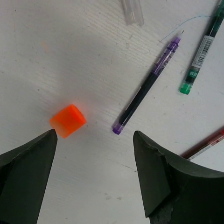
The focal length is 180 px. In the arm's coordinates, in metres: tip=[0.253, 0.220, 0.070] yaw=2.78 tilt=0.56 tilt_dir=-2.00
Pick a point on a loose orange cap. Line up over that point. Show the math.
Loose orange cap: at (68, 120)
Spot straight below the gripper: (94, 113)
Error right in the picture ≈ -0.027 m
Error up in the picture ≈ -0.004 m
Picture right, in the arm's axes = (cos(yaw), sin(yaw)) = (cos(2.78), sin(2.78)) = (-0.935, 0.354)
Picture up, in the arm's axes = (-sin(yaw), cos(yaw)) = (-0.354, -0.935)
Move = error right · picture right + error up · picture up = -0.027 · (-0.935, 0.354) + (-0.004) · (-0.354, -0.935) = (0.027, -0.006) m
Goal = tip + move = (0.253, 0.220) + (0.027, -0.006) = (0.280, 0.214) m
Length of the move = √(0.027² + (-0.006)²) = 0.028 m
Already lined up (within 0.02 m)? 0.028 ≥ 0.02, so no
